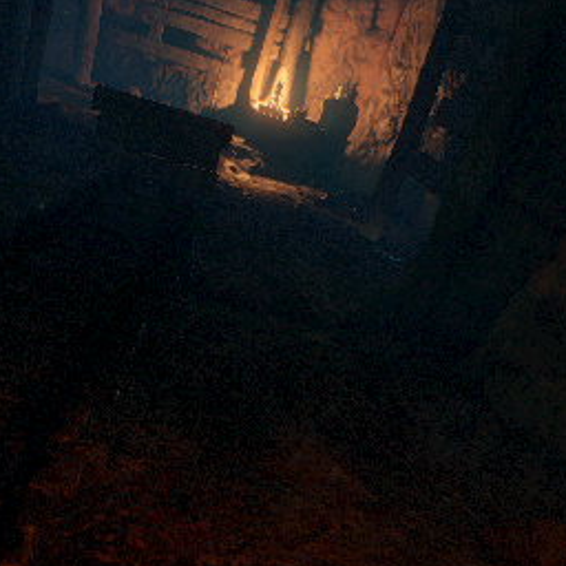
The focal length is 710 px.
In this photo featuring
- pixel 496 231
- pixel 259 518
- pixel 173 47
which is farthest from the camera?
pixel 173 47

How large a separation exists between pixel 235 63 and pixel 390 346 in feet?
32.3

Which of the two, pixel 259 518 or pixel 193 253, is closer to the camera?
pixel 259 518

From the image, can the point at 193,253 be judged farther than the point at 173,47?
No

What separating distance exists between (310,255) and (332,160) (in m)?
5.36

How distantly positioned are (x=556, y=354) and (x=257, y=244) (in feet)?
10.5

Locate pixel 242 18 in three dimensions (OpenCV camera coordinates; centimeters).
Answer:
(-76, -445, 1319)

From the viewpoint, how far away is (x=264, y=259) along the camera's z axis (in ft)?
19.5

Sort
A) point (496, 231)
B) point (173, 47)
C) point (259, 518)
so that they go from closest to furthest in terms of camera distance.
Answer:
point (259, 518), point (496, 231), point (173, 47)

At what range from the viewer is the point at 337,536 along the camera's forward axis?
2.48 metres

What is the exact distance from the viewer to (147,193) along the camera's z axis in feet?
22.3

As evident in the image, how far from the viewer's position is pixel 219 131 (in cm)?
627

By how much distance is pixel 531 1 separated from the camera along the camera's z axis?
5.00 metres

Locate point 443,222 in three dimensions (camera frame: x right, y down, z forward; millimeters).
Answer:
(1137, -396, 5316)

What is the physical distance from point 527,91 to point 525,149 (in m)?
0.37

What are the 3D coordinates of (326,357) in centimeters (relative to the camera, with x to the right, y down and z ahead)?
(25, 46, 424)

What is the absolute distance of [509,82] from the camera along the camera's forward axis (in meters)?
5.11

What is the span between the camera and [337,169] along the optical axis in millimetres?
11306

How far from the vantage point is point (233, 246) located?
19.7 feet

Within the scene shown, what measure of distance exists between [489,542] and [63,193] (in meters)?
4.47

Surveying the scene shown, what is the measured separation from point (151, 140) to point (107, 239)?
1.61 metres

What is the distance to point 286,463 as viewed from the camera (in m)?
3.03
